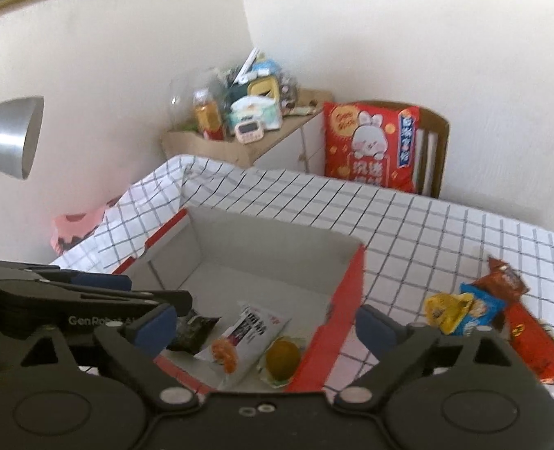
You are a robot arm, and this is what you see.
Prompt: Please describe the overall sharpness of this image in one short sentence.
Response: The image is somewhat soft, with little fine detail visible.

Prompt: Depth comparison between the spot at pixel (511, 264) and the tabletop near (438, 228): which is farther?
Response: The tabletop near (438, 228).

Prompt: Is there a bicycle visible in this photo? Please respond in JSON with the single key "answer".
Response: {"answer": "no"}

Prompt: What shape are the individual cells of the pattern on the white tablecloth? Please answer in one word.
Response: Square

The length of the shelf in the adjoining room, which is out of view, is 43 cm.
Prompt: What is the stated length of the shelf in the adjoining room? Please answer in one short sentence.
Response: The stated length of the shelf is 43 cm.

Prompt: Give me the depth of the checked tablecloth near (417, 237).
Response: 473 millimetres.

